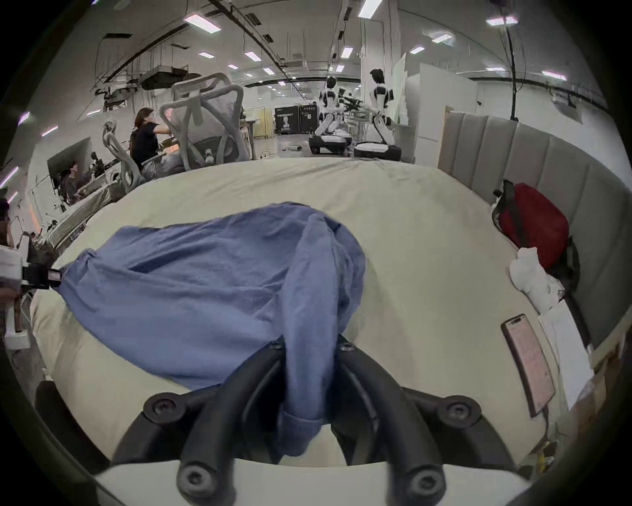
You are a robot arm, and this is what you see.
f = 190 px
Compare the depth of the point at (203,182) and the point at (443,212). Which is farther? the point at (203,182)
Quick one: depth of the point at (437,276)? 255 millimeters
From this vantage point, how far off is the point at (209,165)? 970 millimeters
